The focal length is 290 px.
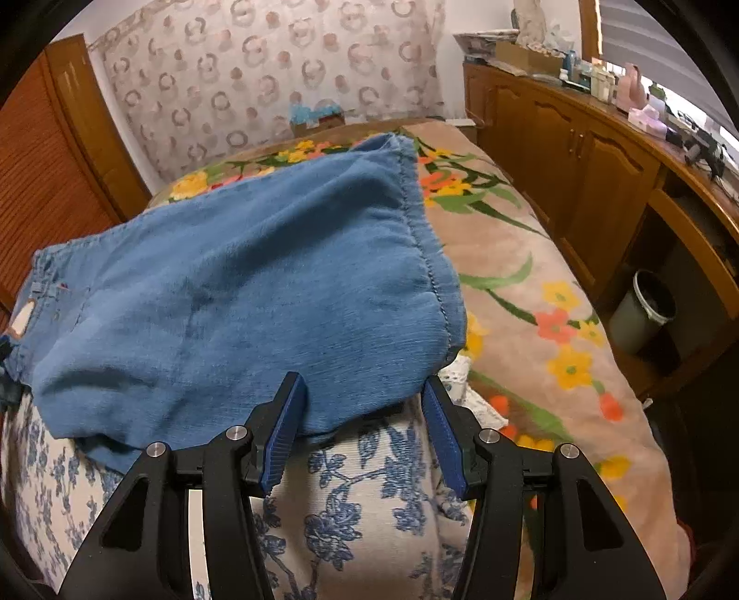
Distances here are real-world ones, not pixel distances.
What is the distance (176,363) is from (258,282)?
0.062 metres

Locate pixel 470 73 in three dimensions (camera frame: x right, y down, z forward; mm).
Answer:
(703, -1497, 1273)

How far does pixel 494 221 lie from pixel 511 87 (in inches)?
42.53

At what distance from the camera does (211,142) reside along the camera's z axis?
1.564 meters

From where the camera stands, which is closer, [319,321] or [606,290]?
[319,321]

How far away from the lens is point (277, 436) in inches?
3.04

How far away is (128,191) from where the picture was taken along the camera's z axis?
143.8 cm

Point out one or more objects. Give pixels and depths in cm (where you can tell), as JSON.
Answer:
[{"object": "grey bin", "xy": [642, 309]}, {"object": "pants", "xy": [259, 295], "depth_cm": 14.3}, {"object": "floral blanket", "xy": [522, 295], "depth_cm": 44.6}, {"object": "wooden cabinet", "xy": [577, 153], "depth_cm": 73.1}, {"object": "blue-flowered white cover", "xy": [350, 498], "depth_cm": 9.8}]

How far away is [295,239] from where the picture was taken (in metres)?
0.155

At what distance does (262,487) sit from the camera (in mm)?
60

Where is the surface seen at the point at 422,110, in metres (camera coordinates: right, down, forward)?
(0.405, -1.303, 1.544)

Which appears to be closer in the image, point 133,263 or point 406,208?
point 406,208

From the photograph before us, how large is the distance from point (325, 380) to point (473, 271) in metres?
0.447

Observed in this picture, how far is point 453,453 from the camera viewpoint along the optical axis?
0.072m

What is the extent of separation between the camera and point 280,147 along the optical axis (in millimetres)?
1088

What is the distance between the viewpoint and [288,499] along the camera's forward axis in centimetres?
10.0

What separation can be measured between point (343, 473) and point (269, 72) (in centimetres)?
200.7
